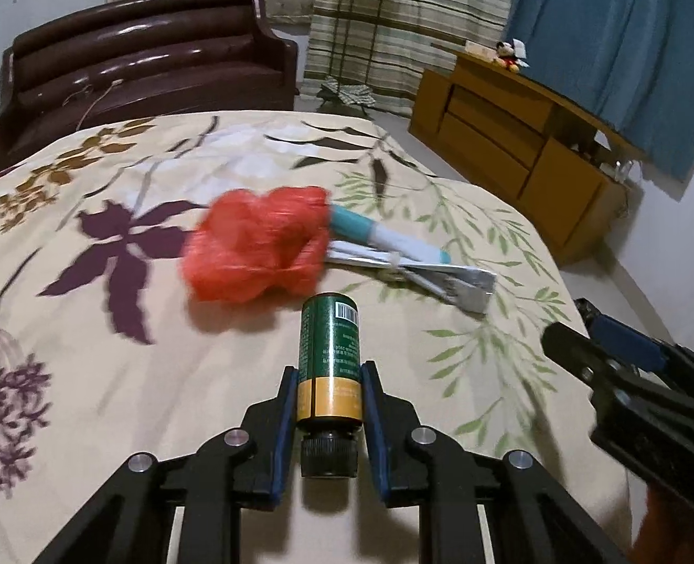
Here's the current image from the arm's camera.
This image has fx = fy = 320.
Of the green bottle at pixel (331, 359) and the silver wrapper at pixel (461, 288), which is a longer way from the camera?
silver wrapper
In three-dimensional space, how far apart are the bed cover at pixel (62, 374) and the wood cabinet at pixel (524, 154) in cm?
163.5
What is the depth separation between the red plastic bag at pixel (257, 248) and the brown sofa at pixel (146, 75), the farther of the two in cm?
126.8
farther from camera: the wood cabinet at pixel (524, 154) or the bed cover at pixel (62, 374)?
wood cabinet
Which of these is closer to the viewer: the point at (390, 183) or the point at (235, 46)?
point at (390, 183)
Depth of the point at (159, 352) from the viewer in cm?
13.2
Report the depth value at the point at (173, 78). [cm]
140.1
